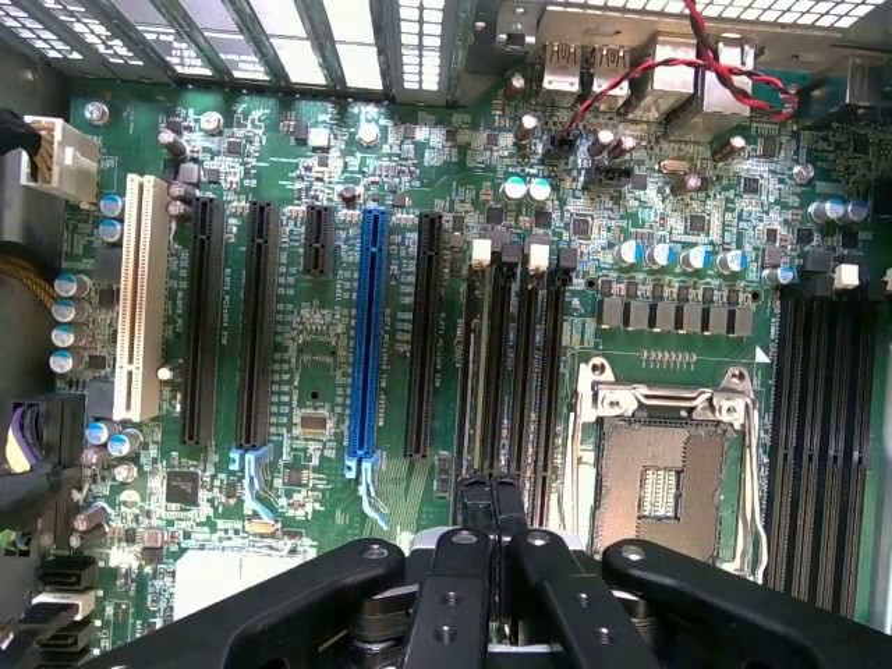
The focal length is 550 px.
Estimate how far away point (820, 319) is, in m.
0.213
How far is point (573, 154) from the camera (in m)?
0.210
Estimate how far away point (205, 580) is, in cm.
19.8
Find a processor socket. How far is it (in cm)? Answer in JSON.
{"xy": [664, 481], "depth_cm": 21.3}
